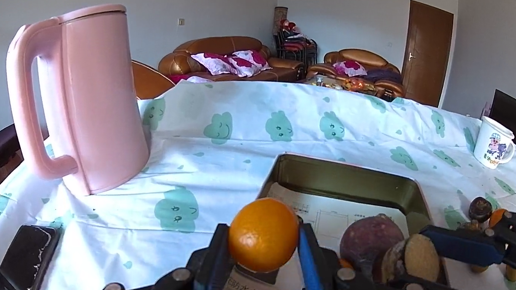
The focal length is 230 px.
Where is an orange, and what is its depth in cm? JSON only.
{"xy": [262, 233], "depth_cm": 10.3}
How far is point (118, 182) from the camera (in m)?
0.243
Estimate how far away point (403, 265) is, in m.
0.098
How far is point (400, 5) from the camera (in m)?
2.824
